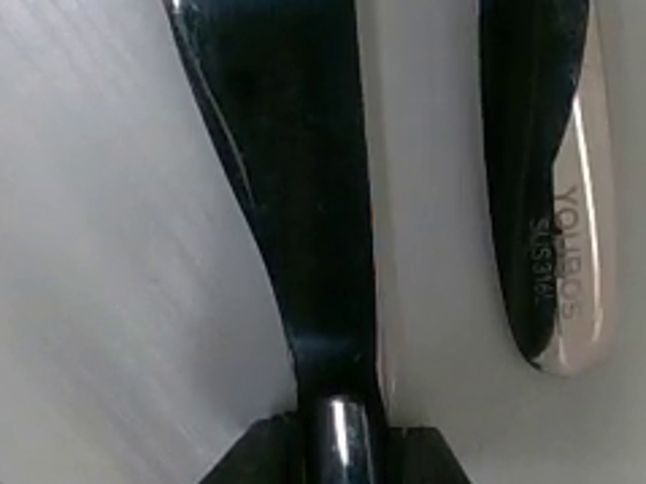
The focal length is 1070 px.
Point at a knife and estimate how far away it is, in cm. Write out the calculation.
Pixel: (541, 68)
Endpoints: (479, 25), (595, 18)
Size in pixels = √((595 − 479)² + (25 − 18)²) = 116 px
Actual size ≈ 1.3 cm
Depth = focal length × actual size / size in pixels = 1070 × 1.3 / 116 = 12.0 cm
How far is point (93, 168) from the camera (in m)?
0.132
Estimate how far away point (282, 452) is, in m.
0.128
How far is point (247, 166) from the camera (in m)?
0.121
